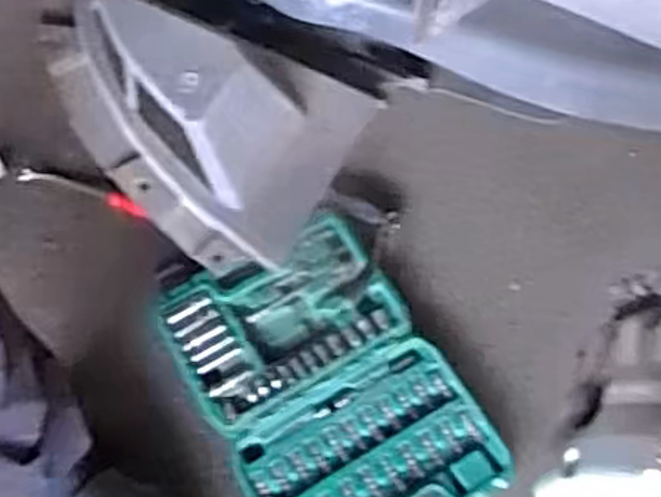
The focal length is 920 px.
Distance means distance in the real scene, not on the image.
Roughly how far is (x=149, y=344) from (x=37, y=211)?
253mm

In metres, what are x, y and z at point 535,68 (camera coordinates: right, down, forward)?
(0.182, -0.161, 0.805)

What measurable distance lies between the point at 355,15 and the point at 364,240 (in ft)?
1.306

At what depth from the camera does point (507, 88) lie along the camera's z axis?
0.828m

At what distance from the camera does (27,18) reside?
4.407ft

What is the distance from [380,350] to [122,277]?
332mm

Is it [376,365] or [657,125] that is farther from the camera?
[376,365]

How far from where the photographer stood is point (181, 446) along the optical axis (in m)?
1.000

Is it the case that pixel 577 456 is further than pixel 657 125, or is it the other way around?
pixel 657 125

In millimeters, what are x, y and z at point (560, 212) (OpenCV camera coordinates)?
(295, -46, 1164)

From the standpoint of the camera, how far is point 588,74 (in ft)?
2.605

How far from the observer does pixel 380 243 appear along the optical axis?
1.130 m

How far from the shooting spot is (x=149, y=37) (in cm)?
76.7

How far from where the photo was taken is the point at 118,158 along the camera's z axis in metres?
0.789

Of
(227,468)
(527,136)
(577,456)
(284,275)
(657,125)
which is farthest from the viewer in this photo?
(527,136)

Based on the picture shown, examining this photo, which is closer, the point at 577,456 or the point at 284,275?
the point at 577,456

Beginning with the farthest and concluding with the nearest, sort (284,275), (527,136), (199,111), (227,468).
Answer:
(527,136) → (284,275) → (227,468) → (199,111)

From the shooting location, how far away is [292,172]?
2.500 feet

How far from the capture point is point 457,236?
117.0 cm

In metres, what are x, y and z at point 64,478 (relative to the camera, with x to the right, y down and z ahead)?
(-0.251, 0.217, 0.884)

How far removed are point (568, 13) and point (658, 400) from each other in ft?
1.209

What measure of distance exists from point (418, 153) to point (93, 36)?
0.517 meters

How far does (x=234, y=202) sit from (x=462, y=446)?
0.414 metres
